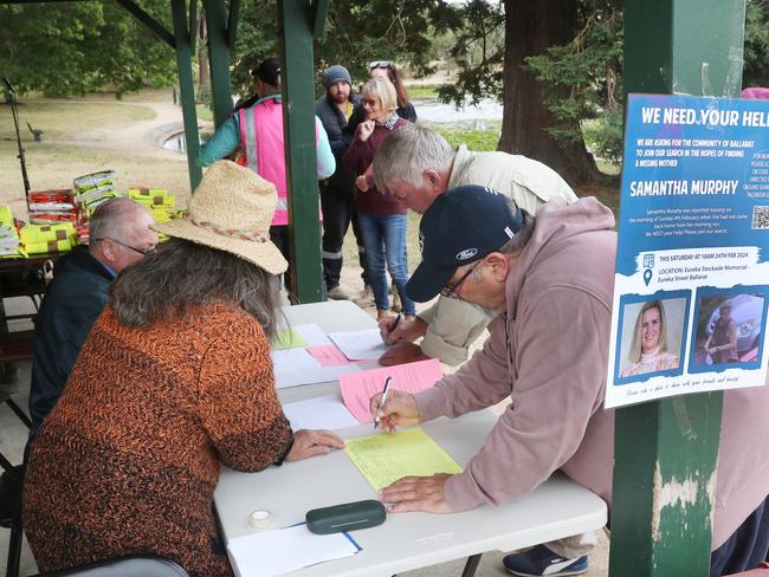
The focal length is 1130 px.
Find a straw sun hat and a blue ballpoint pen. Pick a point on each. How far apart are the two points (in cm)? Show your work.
Straw sun hat: pixel (231, 215), depth ≈ 264.8 cm
Blue ballpoint pen: pixel (382, 401), depth ≈ 290.7 cm
Offset across the image ≈ 58.4 cm
Depth offset = 290.7 - 264.8 = 25.9 cm
Total distance = √(offset across the image² + depth offset²) = √(58.4² + 25.9²) = 63.9 cm
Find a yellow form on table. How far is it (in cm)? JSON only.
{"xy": [398, 456], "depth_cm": 273.1}
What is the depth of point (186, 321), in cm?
251.3
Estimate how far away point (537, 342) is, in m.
2.381
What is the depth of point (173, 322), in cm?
251.3
